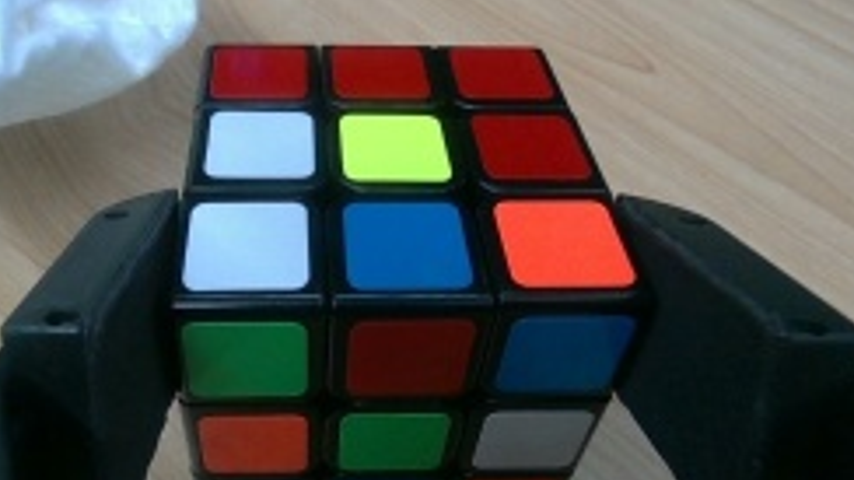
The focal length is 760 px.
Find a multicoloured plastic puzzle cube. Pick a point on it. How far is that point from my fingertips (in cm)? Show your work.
Where the fingertips would meet: pixel (377, 260), depth ≈ 11.2 cm
Multicoloured plastic puzzle cube: pixel (407, 303), depth ≈ 7.6 cm
Forward = object depth - fingertip depth = 7.6 - 11.2 = -3.6 cm
Right of the fingertips ≈ 0.0 cm
Down from the fingertips ≈ 0.2 cm
Distance = √(forward² + right² + down²) = √((-3.6)² + 0.0² + 0.2²) = 3.6 cm
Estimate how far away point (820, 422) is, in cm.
6.5
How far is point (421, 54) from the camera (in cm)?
10.5
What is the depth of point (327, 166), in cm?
8.9
